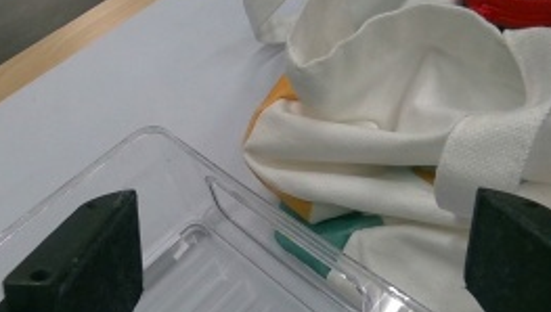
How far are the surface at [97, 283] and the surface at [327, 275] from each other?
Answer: 154 mm
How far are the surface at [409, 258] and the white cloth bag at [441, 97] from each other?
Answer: 73 mm
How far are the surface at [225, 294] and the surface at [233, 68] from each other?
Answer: 186 mm
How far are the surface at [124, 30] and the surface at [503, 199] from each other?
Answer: 387 mm
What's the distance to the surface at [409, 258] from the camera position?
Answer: 200 mm
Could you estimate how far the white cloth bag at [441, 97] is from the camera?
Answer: 208 mm
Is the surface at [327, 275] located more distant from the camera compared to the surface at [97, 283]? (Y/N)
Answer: Y
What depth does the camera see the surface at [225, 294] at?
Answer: 225 mm
